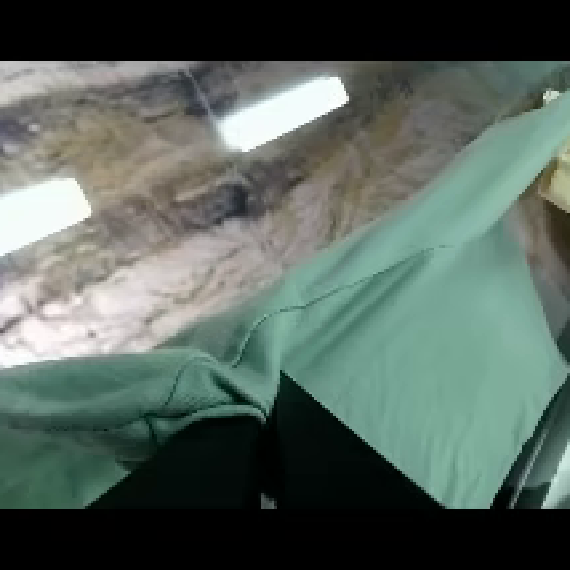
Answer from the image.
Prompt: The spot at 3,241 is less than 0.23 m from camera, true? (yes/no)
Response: no

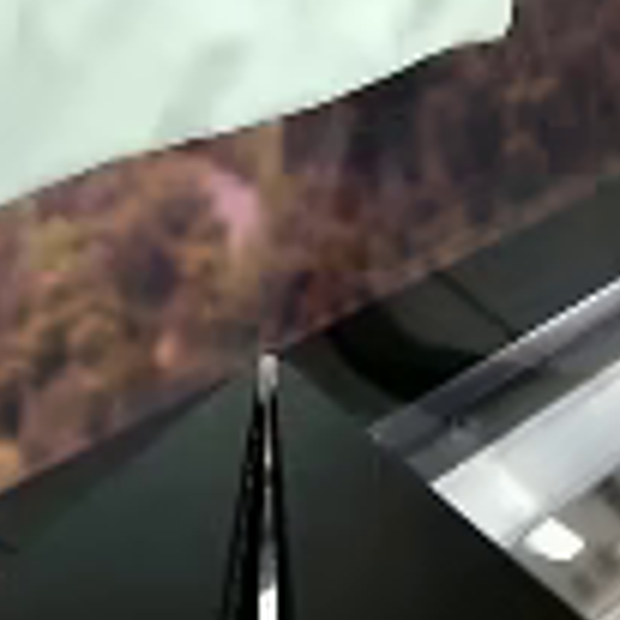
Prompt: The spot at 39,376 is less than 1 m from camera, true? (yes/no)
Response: yes

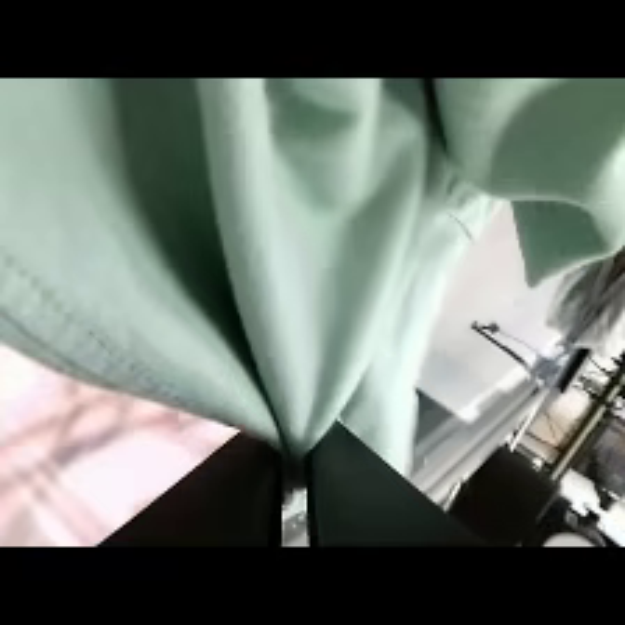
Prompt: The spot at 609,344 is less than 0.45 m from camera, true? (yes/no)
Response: no

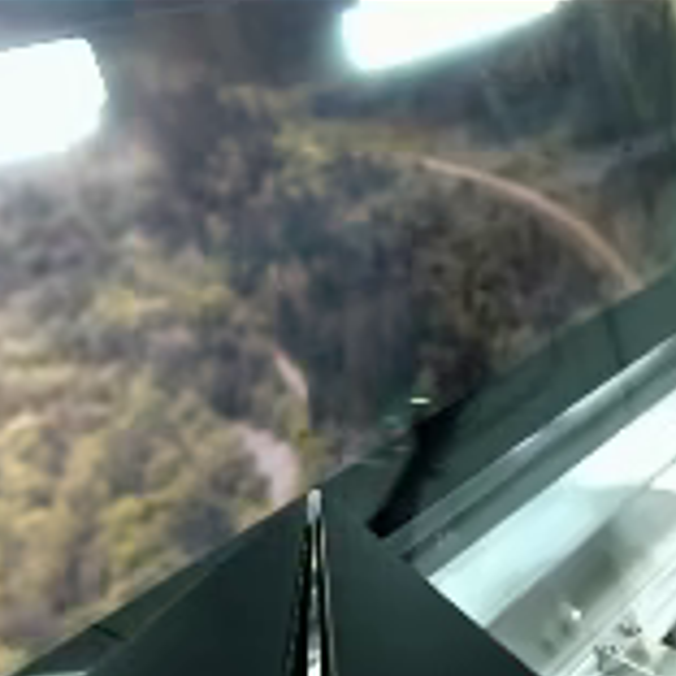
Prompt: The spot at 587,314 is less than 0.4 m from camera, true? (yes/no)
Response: no

